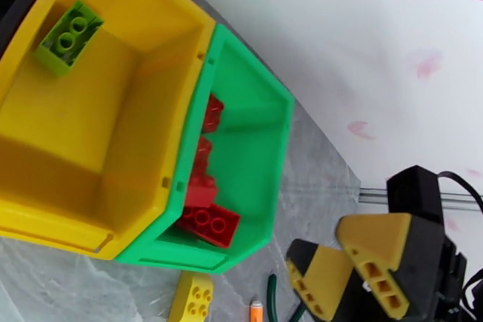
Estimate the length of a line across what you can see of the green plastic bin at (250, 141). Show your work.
Physical size ≈ 18.3 cm
Edges: (184, 270), (269, 72)
Size in the image = √((269 - 184)² + (270 - 72)²) = 215 px
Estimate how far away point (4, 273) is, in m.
0.149
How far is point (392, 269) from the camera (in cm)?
14.4
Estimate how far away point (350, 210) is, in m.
0.686
